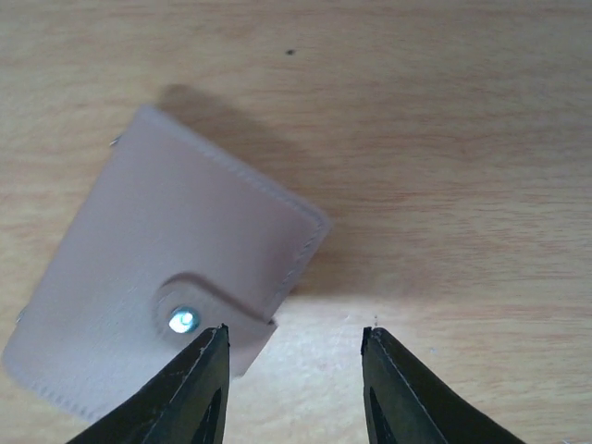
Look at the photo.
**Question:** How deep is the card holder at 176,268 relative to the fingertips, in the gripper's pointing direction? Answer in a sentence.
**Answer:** I'd say 0.029 m.

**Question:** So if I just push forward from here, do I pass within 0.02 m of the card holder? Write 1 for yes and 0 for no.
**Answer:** 0

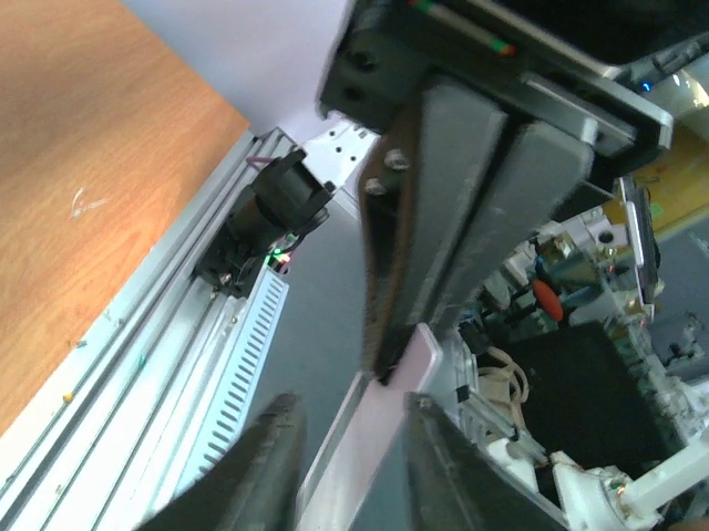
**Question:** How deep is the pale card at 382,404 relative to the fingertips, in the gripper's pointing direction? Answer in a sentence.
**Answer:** I'd say 0.015 m.

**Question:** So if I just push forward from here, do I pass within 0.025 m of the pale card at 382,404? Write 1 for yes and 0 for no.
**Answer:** 1

